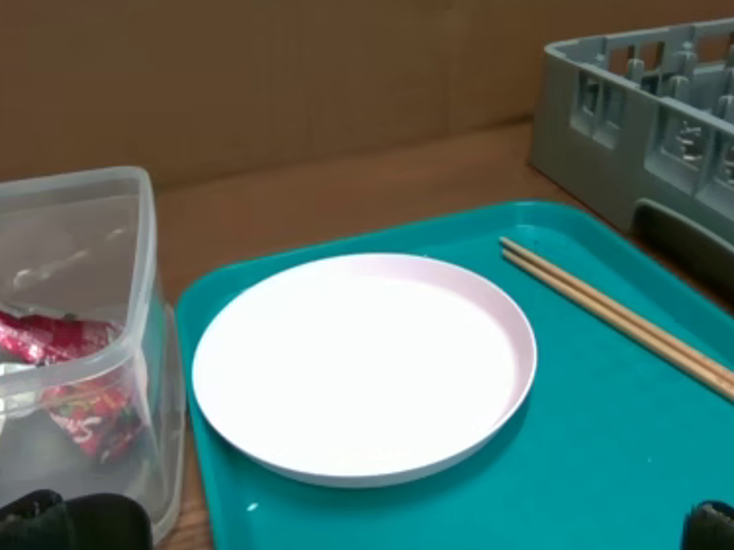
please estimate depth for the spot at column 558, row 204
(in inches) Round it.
19
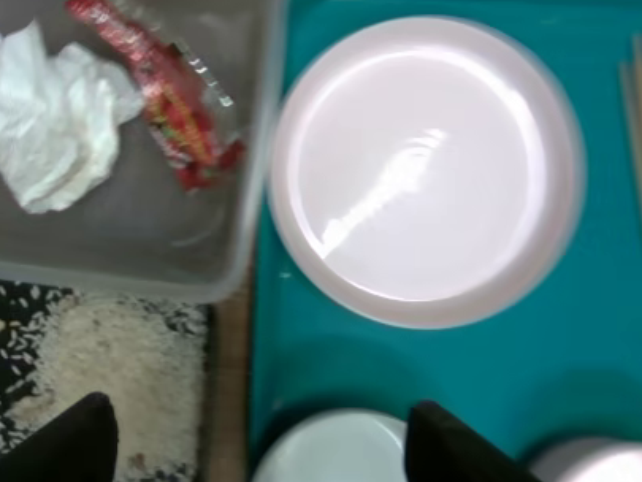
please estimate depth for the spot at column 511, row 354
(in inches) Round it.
14
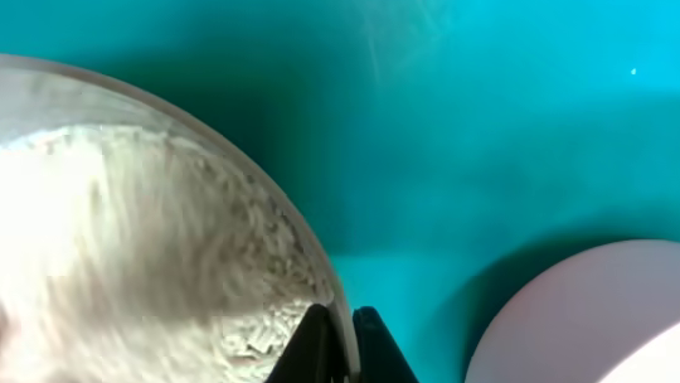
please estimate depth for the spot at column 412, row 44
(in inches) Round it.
4
